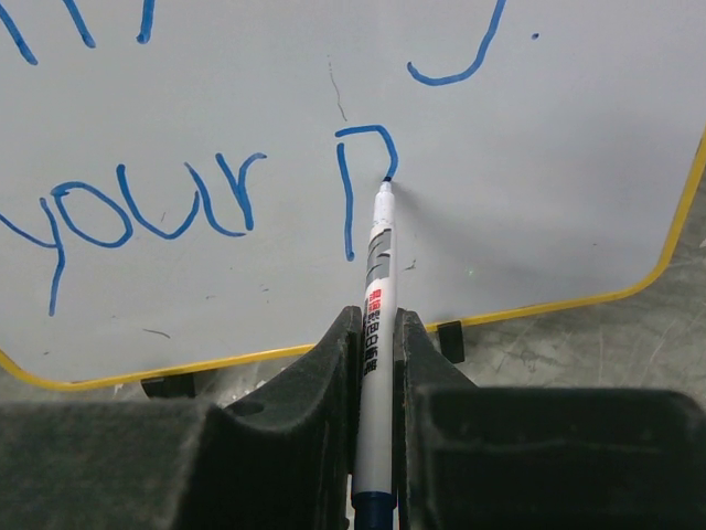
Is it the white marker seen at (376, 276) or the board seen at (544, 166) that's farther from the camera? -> board
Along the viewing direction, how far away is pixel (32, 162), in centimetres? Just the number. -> 18.9
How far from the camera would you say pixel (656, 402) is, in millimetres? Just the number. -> 33
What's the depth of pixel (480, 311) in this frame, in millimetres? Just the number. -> 254
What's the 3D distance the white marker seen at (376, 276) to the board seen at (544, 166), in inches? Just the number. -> 3.8
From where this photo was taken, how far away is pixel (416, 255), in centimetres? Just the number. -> 22.7
